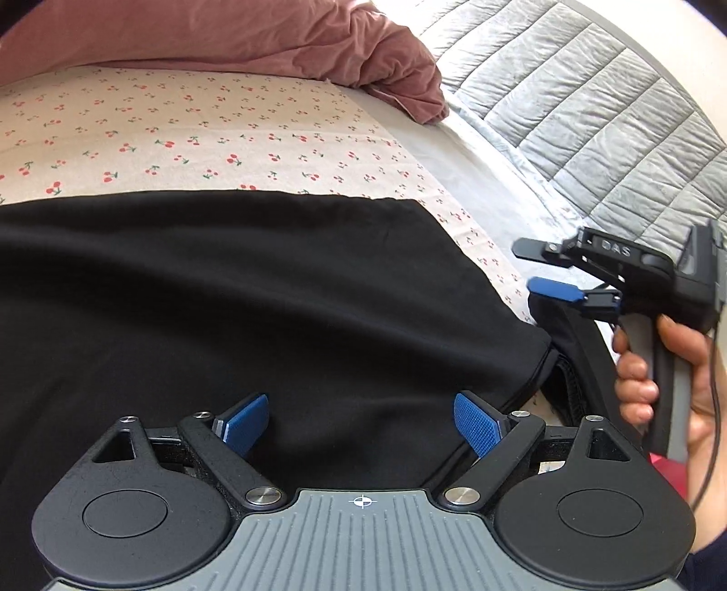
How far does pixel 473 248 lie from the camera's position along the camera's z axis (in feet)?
1.193

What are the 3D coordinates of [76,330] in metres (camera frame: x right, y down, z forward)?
(-0.134, 0.007, 0.115)

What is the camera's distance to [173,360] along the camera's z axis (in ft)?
0.454

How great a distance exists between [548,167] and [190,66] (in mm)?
836

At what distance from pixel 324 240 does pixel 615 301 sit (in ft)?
0.798

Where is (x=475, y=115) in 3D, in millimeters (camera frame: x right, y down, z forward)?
(317, -571, 815)

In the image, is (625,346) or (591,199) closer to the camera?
(625,346)

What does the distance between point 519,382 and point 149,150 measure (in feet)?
1.123

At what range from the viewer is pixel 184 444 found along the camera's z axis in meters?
0.082

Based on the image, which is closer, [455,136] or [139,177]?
[139,177]

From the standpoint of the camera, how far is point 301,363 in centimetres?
17.2

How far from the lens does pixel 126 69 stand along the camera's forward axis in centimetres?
25.1

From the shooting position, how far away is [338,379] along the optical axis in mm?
178

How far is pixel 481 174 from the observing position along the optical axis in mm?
584

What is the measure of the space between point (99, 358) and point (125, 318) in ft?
0.081

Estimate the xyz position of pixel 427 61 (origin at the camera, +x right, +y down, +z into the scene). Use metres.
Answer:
(0.127, -0.513, 0.537)

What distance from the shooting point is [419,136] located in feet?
1.732

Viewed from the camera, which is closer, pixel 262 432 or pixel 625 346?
pixel 262 432

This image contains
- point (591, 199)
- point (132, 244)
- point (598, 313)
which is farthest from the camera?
point (591, 199)

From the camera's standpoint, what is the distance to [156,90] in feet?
0.855

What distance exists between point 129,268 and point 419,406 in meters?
0.177

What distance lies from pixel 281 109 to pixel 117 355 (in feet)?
1.175

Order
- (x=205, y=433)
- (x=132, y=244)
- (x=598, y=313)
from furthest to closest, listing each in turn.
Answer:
(x=598, y=313)
(x=132, y=244)
(x=205, y=433)
